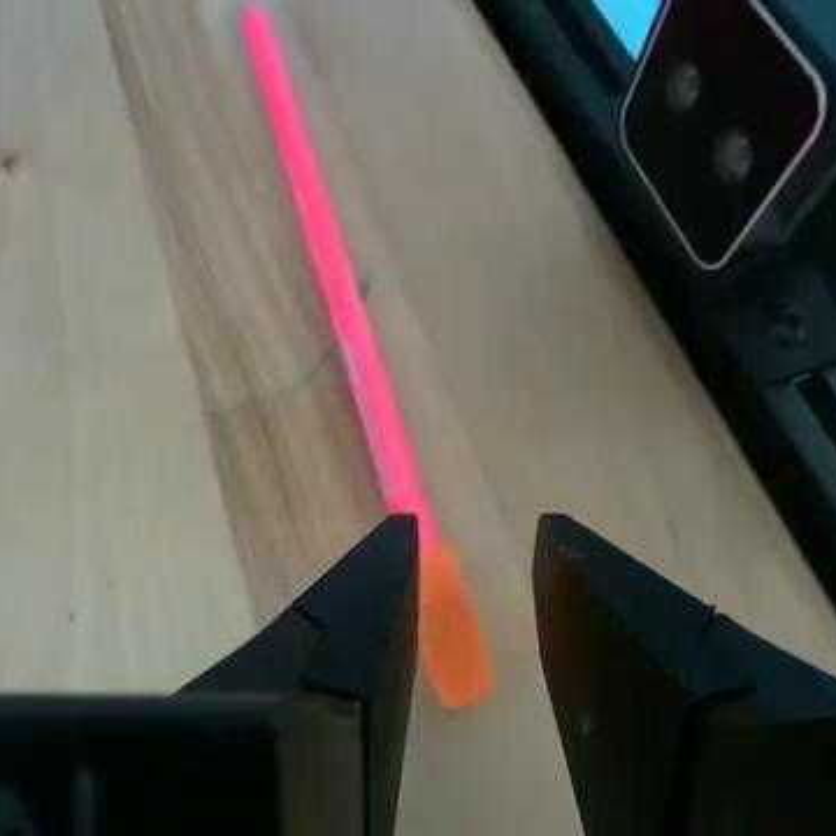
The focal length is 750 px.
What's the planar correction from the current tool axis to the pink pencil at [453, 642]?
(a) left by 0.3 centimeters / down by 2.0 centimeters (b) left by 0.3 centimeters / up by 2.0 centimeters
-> a
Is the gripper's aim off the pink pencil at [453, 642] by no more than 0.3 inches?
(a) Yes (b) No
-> b
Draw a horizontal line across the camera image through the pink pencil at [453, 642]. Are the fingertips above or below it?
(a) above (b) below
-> a
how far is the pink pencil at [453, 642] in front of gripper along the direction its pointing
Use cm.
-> 0.8 centimeters
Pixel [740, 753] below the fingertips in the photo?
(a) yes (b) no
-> a
